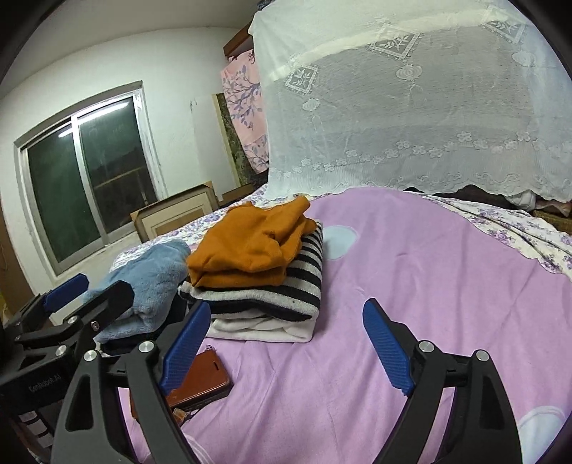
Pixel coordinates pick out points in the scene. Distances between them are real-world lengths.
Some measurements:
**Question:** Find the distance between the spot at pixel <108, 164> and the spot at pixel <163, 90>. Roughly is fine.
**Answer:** roughly 68 cm

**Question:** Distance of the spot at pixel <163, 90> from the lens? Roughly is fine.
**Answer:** roughly 115 cm

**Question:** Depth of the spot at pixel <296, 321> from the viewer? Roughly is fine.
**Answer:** roughly 27 cm

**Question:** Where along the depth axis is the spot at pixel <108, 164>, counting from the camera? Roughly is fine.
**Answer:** roughly 114 cm

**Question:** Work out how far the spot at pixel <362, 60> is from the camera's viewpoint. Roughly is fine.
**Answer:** roughly 55 cm

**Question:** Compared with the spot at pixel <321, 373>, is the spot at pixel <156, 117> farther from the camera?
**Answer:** yes

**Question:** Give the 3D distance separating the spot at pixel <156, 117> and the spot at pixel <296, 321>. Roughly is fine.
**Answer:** roughly 167 cm

